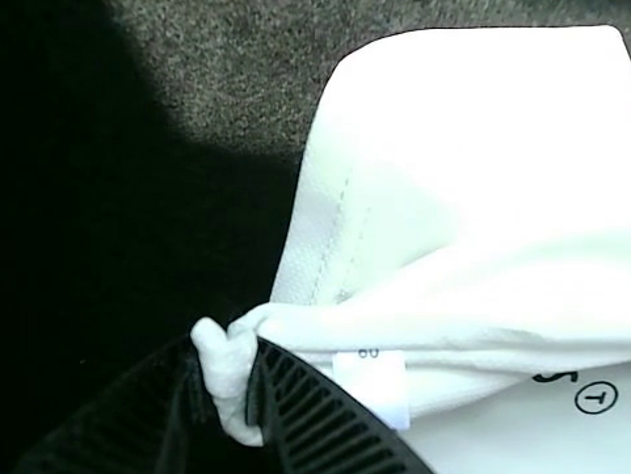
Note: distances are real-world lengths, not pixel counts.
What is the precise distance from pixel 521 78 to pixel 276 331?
80 mm

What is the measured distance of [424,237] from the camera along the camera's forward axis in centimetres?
13.8

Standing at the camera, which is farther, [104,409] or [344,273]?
[344,273]

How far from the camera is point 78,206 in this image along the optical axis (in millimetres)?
155

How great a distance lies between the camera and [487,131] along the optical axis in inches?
5.46

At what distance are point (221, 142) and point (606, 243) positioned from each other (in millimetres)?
93

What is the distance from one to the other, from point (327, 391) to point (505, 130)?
0.239ft

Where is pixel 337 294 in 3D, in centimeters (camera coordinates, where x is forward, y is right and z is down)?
(14.3, 0.5, 1.4)

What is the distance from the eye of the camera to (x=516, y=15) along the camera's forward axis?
0.147 m

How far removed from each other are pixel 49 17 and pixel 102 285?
7.0cm

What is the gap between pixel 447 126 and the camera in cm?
13.8

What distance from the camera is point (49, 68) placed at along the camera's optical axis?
0.148 meters

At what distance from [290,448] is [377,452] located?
0.044 feet

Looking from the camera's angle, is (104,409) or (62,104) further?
(62,104)

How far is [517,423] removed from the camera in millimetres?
151

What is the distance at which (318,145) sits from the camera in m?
0.143

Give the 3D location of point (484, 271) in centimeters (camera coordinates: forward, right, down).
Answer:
(13.6, 3.7, 0.8)

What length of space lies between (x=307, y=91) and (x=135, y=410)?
0.088 metres

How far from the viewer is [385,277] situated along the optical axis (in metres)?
0.140

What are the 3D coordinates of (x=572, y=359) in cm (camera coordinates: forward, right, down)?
(13.8, 5.7, 2.7)
